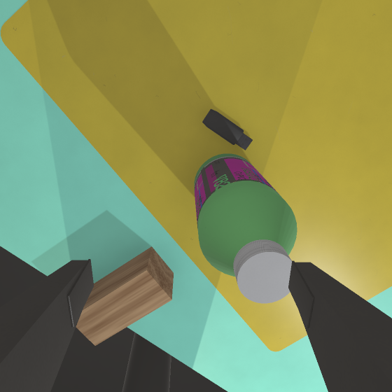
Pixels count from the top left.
Straight-line distance, the USB stick at pixel (x=226, y=130) to the bottle at pixel (x=244, y=226)? Roughly is fine.
Answer: 0.13 metres
Check whether the distance from the camera to pixel (x=288, y=31) is below 0.19 metres.
Answer: nope
From the viewpoint of this shot, is pixel (x=305, y=143) under 0.1 metres away?
Answer: nope
camera to the USB stick at pixel (x=226, y=130) distance pls
Roughly is fine.
Answer: 0.28 metres
How far from the camera would you say the bottle at pixel (x=244, y=226) is? Roughly is fine.
Answer: 0.17 metres
Does pixel (x=181, y=327) lie beyond 0.55 metres of the camera?
Answer: nope
Along the viewing direction, how far away is the block at pixel (x=126, y=296)? Roughly is fine.
Answer: 0.29 metres
From the block at pixel (x=126, y=296), how far is pixel (x=305, y=143)? Roughly is fine.
Answer: 0.23 metres
